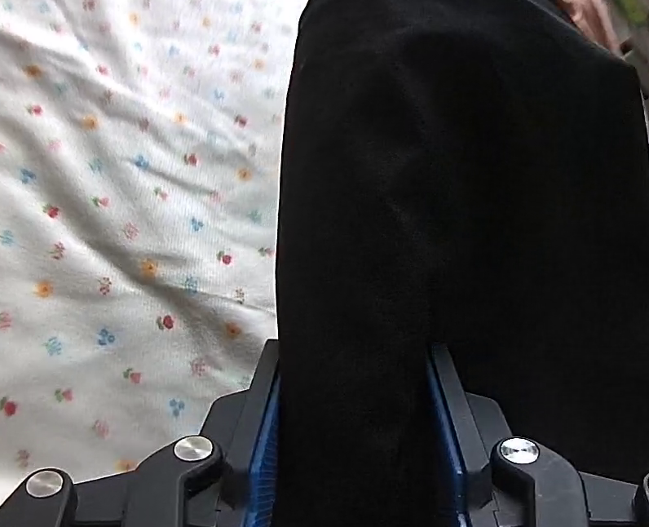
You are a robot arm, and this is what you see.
Give me the depth of the spot at (161,285). Give it in cm. Number only. 20.5
Tell me how far it is between the spot at (71,396) and the spot at (226,221). Give it in cm. Number only. 10.9
The spot at (417,458) — depth (cm)? Number only. 10.0
